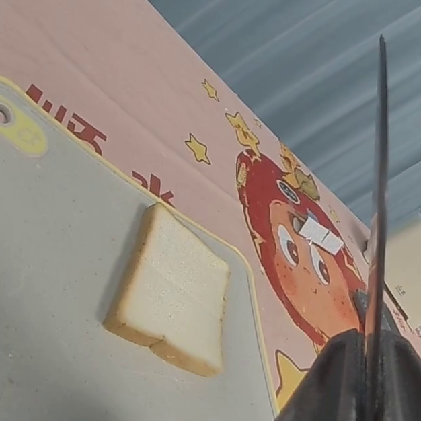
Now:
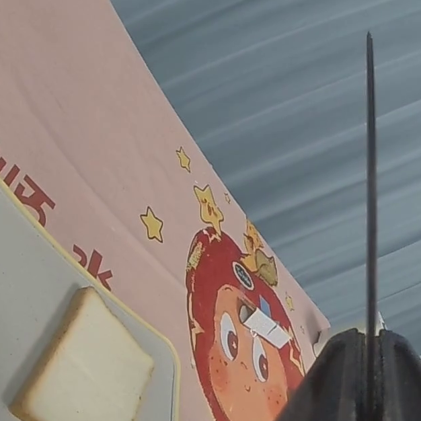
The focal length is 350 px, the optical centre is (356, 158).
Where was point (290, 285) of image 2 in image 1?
[332, 199]
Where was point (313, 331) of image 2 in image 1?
[360, 240]
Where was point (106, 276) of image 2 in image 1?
[168, 196]
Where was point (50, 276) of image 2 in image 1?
[118, 198]
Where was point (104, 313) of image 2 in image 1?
[176, 225]
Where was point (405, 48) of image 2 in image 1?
out of view
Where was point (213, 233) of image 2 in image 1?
[253, 155]
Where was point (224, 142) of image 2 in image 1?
[244, 76]
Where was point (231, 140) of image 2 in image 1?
[250, 72]
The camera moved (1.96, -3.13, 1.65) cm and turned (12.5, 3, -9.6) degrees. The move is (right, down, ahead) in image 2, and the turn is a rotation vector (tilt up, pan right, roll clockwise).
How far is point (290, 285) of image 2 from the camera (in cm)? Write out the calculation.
Same point in image 1: (332, 199)
Lens distortion: too large to triangulate
Depth by eye ≈ 75.1 cm
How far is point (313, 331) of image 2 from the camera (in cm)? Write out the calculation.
Same point in image 1: (360, 240)
Lens distortion: too large to triangulate
Depth by eye ≈ 76.9 cm
